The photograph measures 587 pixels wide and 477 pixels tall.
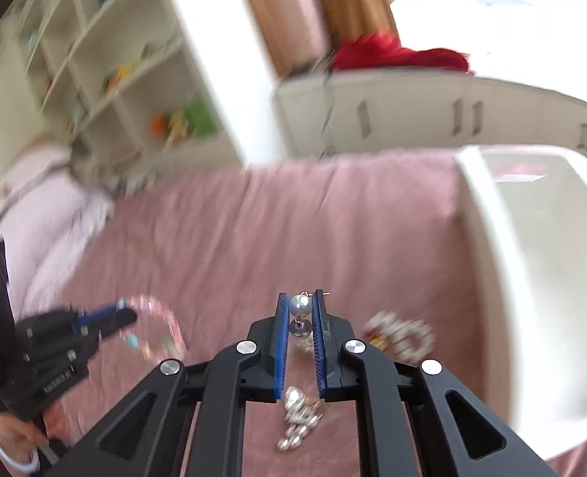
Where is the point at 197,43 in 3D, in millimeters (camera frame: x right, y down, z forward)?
(-243, -479, 436)

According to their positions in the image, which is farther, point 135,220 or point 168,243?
point 135,220

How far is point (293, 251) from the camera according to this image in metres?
0.339

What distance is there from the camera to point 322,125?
2.809ft

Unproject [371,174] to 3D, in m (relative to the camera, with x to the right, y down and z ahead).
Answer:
(0.133, -0.109, 0.398)

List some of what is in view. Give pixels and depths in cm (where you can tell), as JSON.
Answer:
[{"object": "pearl earring", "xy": [300, 307], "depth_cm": 11.5}, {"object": "white box", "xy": [483, 242], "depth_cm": 18.7}, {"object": "bracelet", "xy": [162, 330]}]

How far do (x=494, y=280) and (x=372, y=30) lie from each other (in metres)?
1.133

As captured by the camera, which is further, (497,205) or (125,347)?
(125,347)

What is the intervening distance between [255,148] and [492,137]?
0.885 m

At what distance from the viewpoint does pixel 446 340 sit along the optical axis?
0.191 metres

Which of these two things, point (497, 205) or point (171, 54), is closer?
point (497, 205)

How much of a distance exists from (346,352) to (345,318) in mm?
188

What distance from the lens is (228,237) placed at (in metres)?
0.411

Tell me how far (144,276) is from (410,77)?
0.932 m

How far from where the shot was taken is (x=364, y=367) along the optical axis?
6.4 cm

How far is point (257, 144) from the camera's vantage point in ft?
2.442

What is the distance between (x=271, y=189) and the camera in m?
0.464

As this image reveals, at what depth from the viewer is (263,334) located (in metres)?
0.087
